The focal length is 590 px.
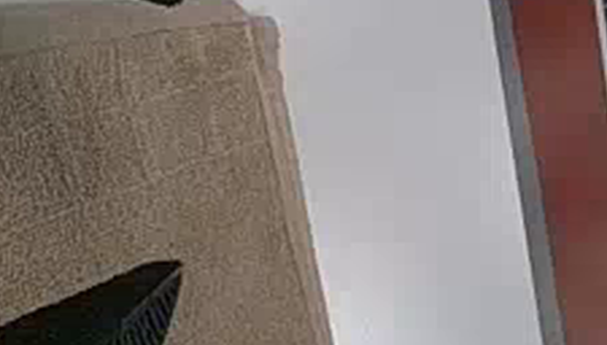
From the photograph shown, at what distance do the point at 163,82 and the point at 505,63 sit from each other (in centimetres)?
191.2

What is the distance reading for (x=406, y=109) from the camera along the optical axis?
35.5 centimetres

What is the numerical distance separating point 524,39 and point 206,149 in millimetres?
2065

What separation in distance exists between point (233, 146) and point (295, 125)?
0.041 metres

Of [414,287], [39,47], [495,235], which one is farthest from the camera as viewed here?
[495,235]

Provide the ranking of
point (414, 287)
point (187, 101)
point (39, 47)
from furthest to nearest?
point (414, 287), point (187, 101), point (39, 47)

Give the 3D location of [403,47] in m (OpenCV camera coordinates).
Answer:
(0.062, -0.077, 0.352)

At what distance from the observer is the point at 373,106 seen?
1.102 feet

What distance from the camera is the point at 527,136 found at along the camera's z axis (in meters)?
2.075

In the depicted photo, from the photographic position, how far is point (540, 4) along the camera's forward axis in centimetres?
216.2

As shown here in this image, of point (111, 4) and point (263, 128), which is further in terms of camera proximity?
point (263, 128)

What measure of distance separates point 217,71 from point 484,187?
0.760 ft

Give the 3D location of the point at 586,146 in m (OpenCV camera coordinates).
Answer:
(1.269, -0.110, 2.454)

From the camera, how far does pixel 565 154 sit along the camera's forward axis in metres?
2.293

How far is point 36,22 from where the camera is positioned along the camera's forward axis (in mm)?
219

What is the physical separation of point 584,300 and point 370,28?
2494 mm

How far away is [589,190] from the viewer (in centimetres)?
246.6

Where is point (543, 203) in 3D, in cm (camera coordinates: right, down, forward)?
(93.2, 12.5, 216.6)

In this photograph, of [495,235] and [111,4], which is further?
[495,235]

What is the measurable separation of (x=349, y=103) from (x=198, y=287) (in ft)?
0.417

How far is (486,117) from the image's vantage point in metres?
0.412

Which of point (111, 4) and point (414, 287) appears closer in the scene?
point (111, 4)

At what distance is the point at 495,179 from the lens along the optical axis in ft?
1.380
